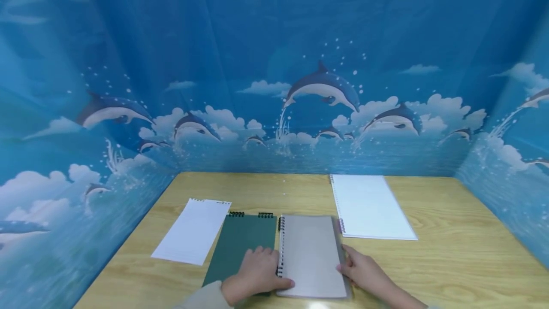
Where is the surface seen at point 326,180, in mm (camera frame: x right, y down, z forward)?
(178, 98, 711)

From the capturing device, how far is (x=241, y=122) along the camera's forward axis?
59.3 centimetres

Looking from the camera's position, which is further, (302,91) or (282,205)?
(282,205)

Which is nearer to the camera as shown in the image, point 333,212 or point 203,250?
point 203,250

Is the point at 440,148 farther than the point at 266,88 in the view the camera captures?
Yes

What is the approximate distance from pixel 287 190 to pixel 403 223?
0.341 meters

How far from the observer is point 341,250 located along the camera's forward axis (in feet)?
1.584

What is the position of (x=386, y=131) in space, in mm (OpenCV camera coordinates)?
(322, -74, 587)

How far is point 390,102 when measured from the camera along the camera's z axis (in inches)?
20.59

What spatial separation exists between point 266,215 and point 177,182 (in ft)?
1.229

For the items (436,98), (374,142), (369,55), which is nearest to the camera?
(369,55)

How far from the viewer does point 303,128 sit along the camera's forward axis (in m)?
0.593

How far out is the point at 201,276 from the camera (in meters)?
0.467

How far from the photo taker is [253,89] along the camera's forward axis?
518mm

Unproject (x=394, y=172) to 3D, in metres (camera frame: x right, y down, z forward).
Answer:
(0.416, 0.069, 0.710)

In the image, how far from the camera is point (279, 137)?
24.63 inches

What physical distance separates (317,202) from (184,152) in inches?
19.49

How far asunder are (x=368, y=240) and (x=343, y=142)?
30.2cm

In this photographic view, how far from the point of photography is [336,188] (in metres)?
0.672

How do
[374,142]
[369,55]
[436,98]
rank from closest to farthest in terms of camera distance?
[369,55]
[436,98]
[374,142]

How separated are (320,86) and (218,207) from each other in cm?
48.5

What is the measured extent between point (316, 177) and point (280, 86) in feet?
1.244

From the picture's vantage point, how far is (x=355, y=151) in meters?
0.647
